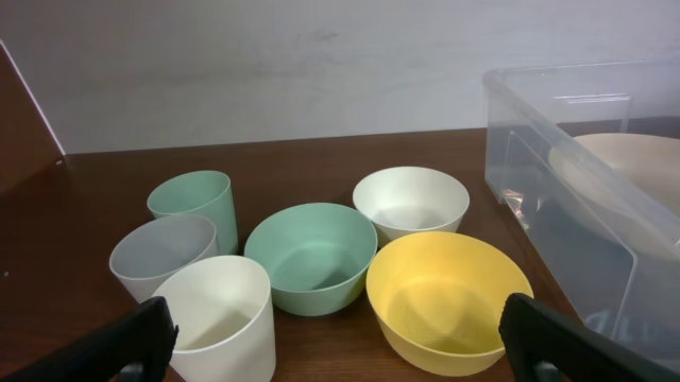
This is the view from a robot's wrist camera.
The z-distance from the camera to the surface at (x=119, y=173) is 56.7 cm.
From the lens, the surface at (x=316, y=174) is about 51.0 cm away.
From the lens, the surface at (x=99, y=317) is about 31.4 cm away.
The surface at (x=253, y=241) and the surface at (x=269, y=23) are 37.5 cm apart.
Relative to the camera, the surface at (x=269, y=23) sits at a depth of 53.2 cm.
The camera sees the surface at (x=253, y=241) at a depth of 31.8 cm.
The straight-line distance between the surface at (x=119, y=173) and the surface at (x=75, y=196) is 7.3 cm.
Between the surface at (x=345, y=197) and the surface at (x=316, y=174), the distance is 7.9 cm.
